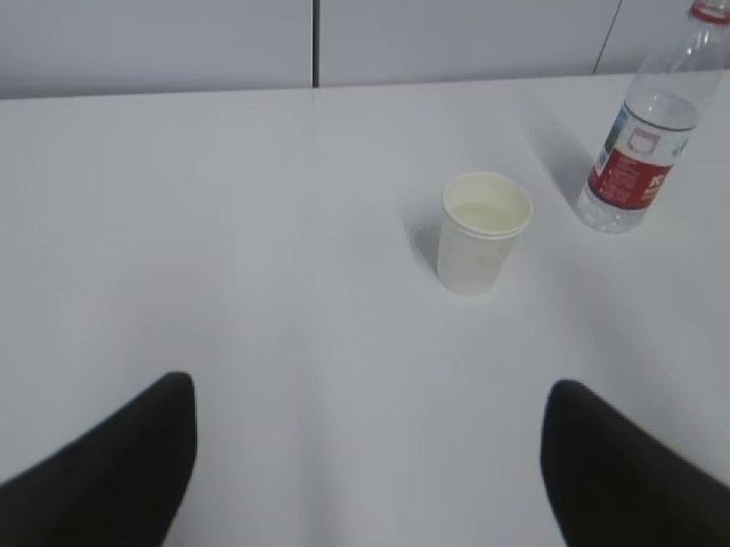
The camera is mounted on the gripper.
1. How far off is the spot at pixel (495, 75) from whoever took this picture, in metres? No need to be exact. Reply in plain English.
The camera is 0.75 m from the spot at pixel (495, 75).
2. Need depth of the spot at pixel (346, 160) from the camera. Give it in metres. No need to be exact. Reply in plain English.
0.60 m from the camera.
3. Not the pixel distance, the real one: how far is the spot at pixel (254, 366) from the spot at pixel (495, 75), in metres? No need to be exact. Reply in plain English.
About 0.53 m, straight-line.
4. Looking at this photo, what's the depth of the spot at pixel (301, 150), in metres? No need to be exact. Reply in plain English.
The spot at pixel (301, 150) sits about 0.60 m away.
